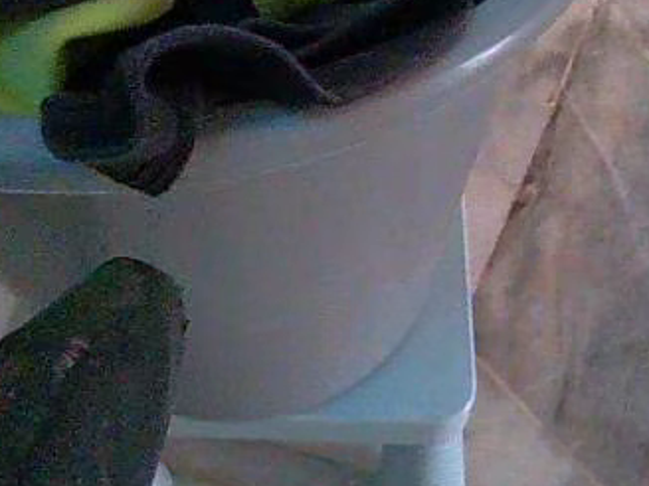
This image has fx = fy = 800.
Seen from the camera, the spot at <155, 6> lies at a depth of 7.9 in.
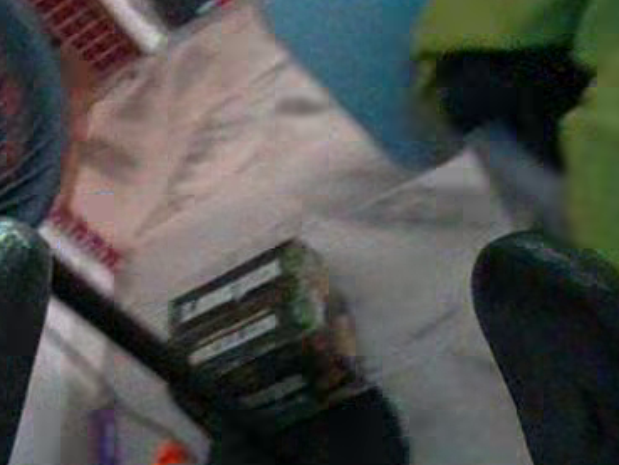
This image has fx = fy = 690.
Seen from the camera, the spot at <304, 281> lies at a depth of 35.8 in.
